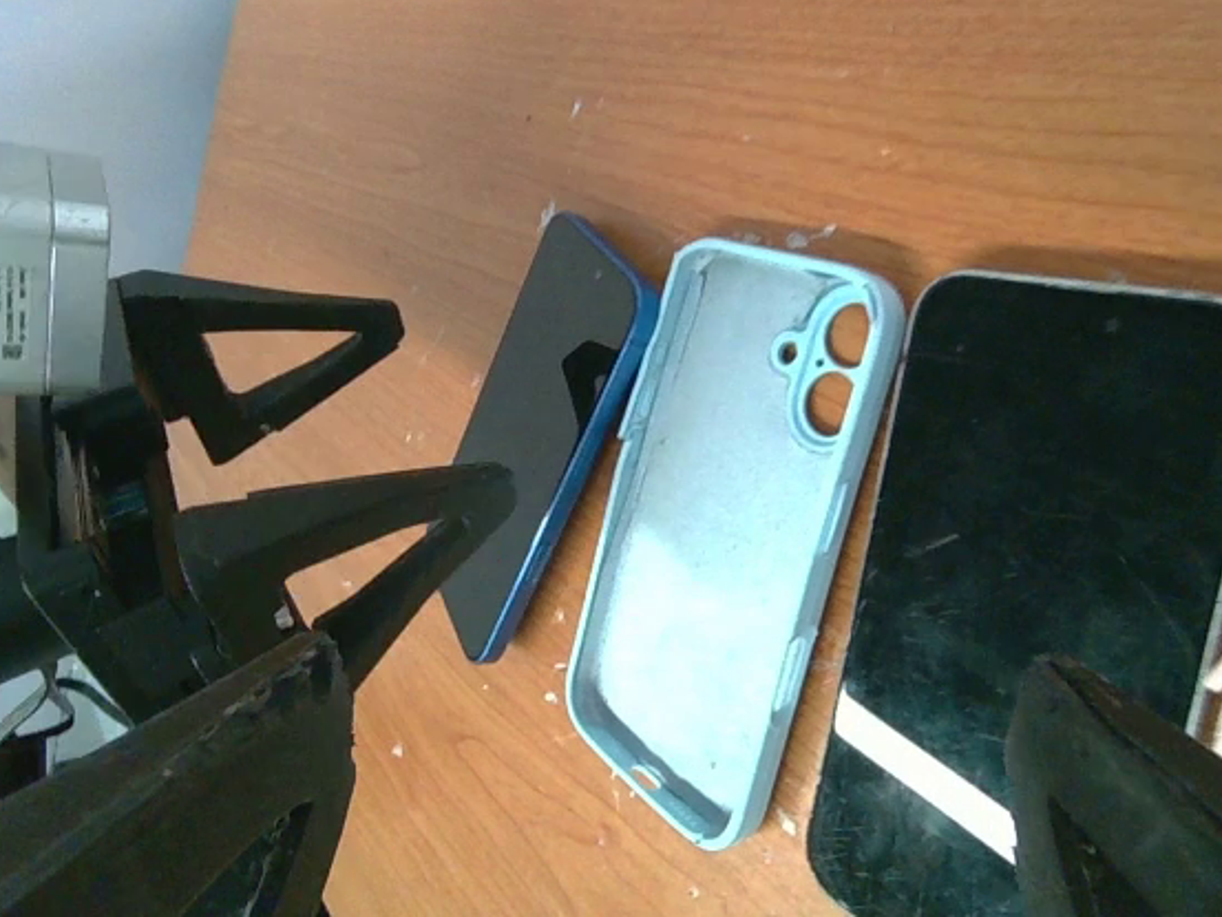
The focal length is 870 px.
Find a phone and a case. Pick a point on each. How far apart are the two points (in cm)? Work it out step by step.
Phone: pixel (1083, 425), depth ≈ 16.6 cm
Case: pixel (730, 498), depth ≈ 23.4 cm
Difference across the image ≈ 6.8 cm
Depth difference = 23.4 - 16.6 = 6.8 cm
Distance = √(difference across the image² + depth difference²) = √(6.8² + 6.8²) = 9.6 cm
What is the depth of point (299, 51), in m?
0.498
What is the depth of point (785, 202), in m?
0.234
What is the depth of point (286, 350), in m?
0.472
